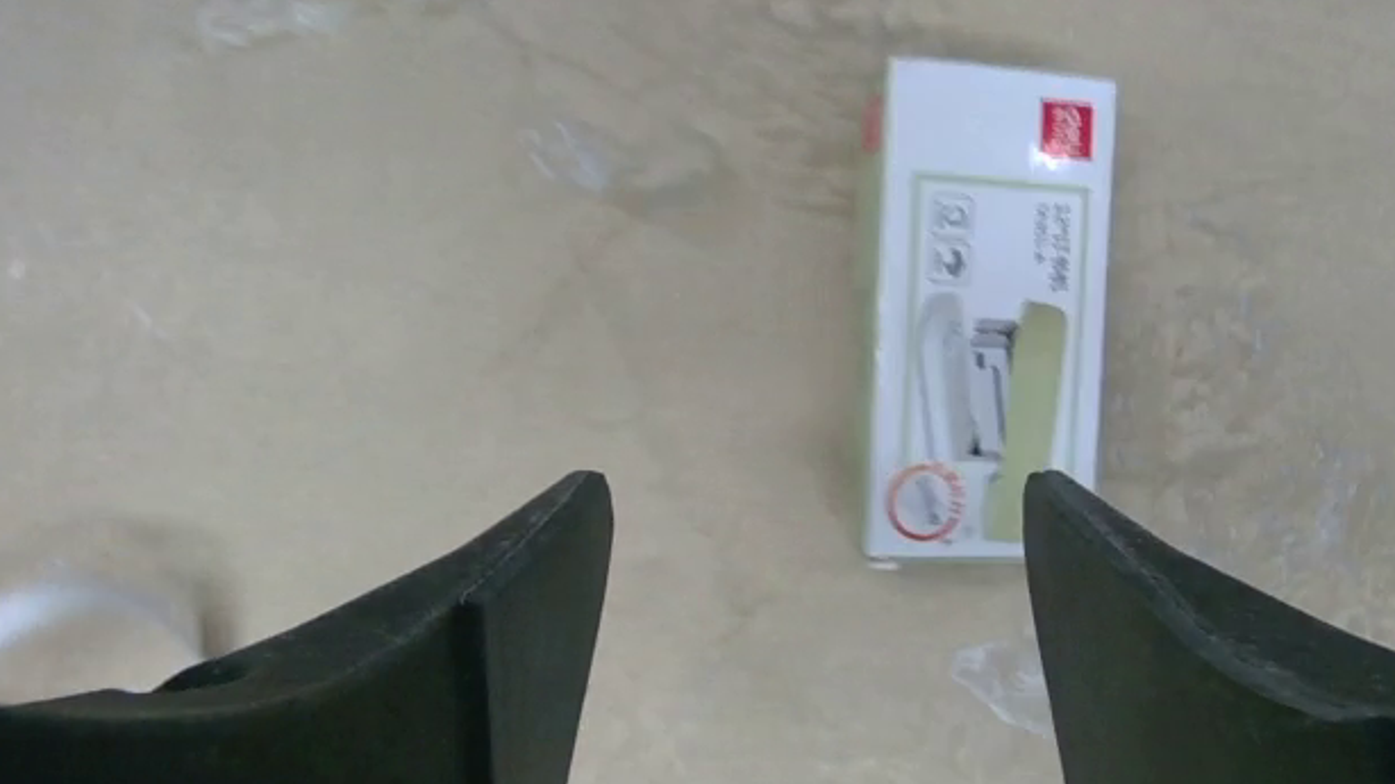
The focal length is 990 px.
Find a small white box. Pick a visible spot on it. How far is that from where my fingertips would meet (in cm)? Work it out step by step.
Where the fingertips would meet: at (814, 492), depth ≈ 15.0 cm
Small white box: at (989, 137), depth ≈ 21.7 cm
Forward = object depth − fingertip depth = 21.7 − 15.0 = 6.7 cm
Right of the fingertips ≈ 3.8 cm
Down from the fingertips ≈ -7.1 cm
Distance = √(forward² + right² + down²) = √(6.7² + 3.8² + (-7.1)²) = 10.5 cm
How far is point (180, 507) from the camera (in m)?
0.228
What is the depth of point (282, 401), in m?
0.231
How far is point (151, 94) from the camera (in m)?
0.223
